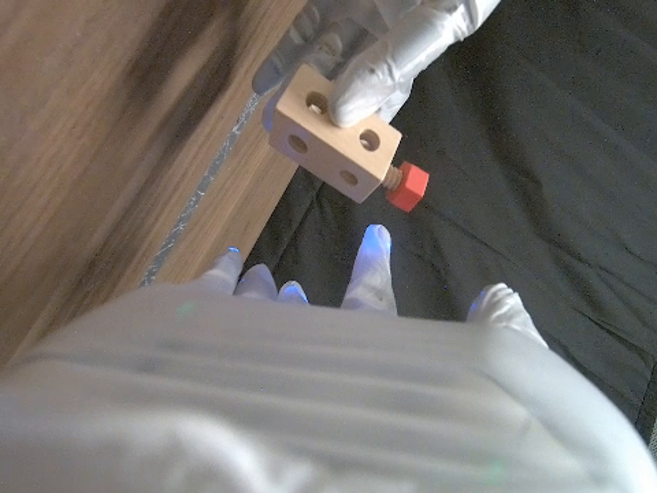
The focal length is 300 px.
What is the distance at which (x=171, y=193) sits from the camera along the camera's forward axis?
0.833 ft

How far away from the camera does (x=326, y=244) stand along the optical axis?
0.565m

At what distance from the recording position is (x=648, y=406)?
578 mm

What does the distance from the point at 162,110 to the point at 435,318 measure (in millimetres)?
525

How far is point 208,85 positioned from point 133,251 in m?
0.132

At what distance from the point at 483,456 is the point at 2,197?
0.664 feet

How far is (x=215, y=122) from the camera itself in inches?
10.43

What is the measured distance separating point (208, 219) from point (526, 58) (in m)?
0.772

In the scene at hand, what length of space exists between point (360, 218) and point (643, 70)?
76.6 centimetres

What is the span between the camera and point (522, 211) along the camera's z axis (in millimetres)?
632

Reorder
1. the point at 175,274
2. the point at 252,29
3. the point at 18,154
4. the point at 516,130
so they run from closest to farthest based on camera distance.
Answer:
1. the point at 18,154
2. the point at 252,29
3. the point at 175,274
4. the point at 516,130

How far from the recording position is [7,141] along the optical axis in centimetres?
13.3

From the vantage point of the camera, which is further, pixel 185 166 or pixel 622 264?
pixel 622 264

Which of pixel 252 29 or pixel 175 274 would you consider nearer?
pixel 252 29

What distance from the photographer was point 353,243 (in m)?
0.573

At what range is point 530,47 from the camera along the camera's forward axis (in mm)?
698

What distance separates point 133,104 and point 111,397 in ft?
0.580

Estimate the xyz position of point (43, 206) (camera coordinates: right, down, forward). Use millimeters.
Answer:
(-145, -19, 159)

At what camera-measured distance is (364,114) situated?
159mm

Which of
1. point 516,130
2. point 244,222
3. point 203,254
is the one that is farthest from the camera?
point 516,130

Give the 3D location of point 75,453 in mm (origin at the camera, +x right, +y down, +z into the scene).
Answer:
(-42, 32, 51)

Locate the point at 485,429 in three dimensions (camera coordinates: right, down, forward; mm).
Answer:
(29, 32, 55)

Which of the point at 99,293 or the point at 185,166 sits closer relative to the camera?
the point at 99,293
